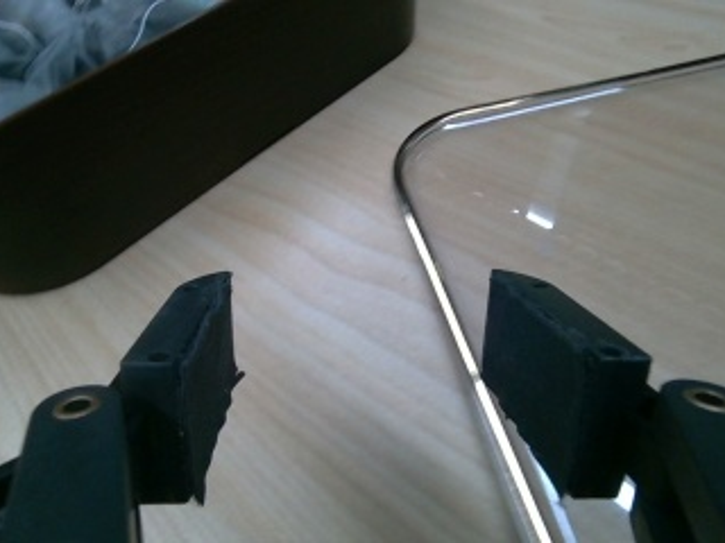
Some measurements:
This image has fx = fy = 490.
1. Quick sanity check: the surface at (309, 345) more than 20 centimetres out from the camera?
No.
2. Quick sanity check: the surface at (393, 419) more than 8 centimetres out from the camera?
Yes.
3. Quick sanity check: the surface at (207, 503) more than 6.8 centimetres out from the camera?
Yes.
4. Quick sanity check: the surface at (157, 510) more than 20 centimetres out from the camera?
No.
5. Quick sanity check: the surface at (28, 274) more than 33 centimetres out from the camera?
No.
